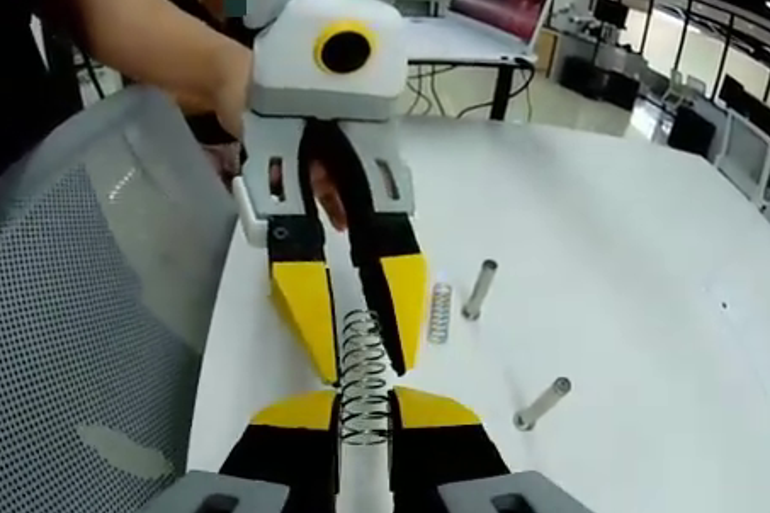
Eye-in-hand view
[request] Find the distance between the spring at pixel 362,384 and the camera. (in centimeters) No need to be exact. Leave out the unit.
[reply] 13
